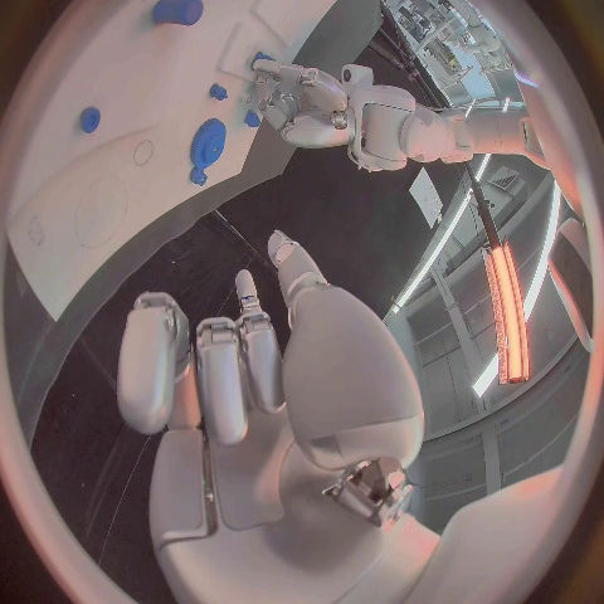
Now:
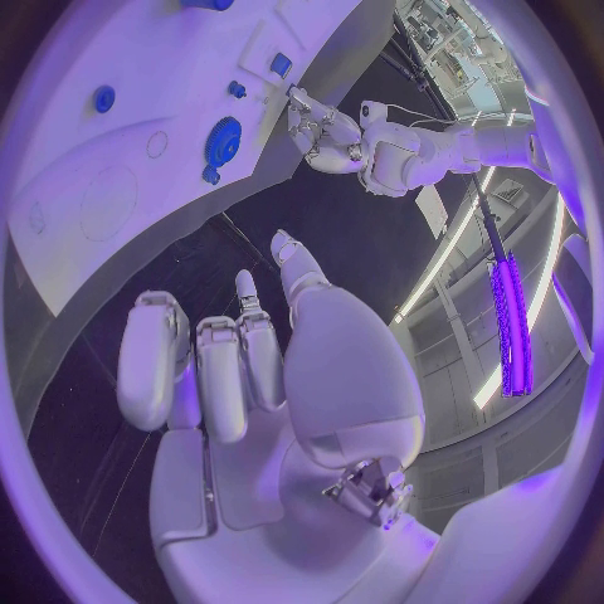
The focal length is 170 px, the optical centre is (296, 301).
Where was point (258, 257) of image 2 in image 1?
[253, 253]
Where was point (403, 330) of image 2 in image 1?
[401, 320]
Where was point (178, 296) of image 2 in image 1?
[175, 296]
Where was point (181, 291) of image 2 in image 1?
[178, 290]
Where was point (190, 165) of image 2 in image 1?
[177, 169]
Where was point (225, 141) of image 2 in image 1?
[210, 143]
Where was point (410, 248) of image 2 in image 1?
[405, 238]
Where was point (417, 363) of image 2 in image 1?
[416, 352]
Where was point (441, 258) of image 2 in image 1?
[437, 247]
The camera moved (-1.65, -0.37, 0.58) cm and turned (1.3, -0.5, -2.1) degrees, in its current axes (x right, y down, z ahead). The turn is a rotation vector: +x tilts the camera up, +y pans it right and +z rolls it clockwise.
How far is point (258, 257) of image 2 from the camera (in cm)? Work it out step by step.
In image 1: (253, 253)
Lens distortion: too large to triangulate
Depth by eye ≈ 89.8 cm
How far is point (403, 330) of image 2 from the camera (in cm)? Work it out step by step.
In image 1: (401, 320)
Lens distortion: too large to triangulate
Depth by eye ≈ 246.6 cm
